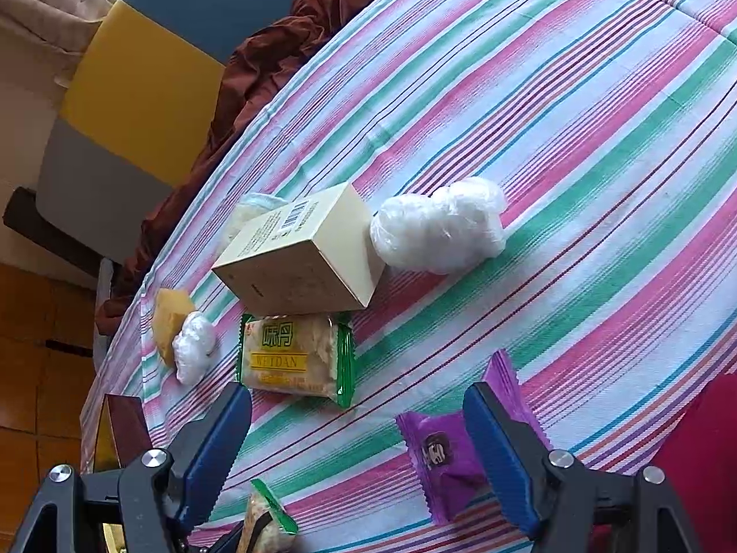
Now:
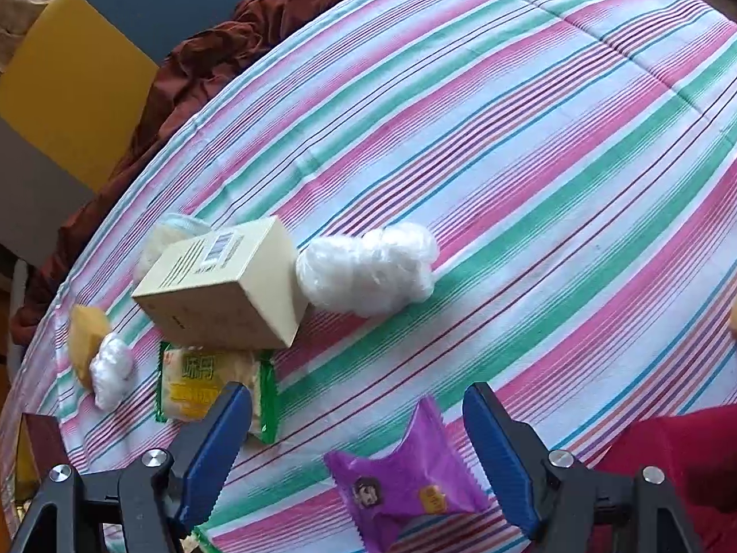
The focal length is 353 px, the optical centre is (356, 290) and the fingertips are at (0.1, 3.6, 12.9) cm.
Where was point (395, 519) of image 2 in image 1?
[465, 482]
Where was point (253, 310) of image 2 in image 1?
[328, 269]
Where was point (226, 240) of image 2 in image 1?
[301, 208]
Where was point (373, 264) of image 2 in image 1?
[443, 218]
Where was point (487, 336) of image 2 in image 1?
[561, 290]
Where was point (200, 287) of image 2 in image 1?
[275, 250]
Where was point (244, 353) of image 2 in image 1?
[321, 316]
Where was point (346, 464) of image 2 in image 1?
[417, 423]
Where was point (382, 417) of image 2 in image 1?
[457, 377]
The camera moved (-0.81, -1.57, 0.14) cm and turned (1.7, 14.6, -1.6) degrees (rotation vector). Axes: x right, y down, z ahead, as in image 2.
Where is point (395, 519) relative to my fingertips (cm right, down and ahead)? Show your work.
Same point in image 1: (465, 482)
Lens distortion: too large to triangulate
Estimated depth: about 13.2 cm
Right of the camera: about 1.7 cm
Down from the camera: about 10.2 cm
From the fingertips = (right, down, depth) - fingertips = (1.7, 10.2, 13.2) - (0.1, 3.6, 12.9) = (1.6, 6.6, 0.3) cm
Between the fingers? no
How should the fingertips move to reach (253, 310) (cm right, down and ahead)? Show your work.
Same point in image 1: (328, 269)
Lens distortion: small
Corrected for the turn = (328, 269) rotated by (-1.7, -14.6, 1.6) degrees = (234, 277)
Parallax in y = 277 - 310 = -33 px
Pixels from centre = 277 - 290 = -13 px
Depth = (focal length * move down - pixels from centre * move ahead) / parallax = (353 * (-1.57) - (-13) * 0.14) / (-33) = (-554.21 - (-1.82)) / (-33) = -552.39 / (-33) = 16.7 cm
Right of the camera = (x - centre x) * depth / focal length = (253 - 356) * 16.7 / 353 = -4.9 cm
Down from the camera = (y - centre y) * depth / focal length = (310 - 290) * 16.7 / 353 = 0.9 cm
From the fingertips = (right, down, depth) - fingertips = (-4.9, 0.9, 16.7) - (0.1, 3.6, 12.9) = (-5.0, -2.7, 3.8) cm
Between the fingers? no
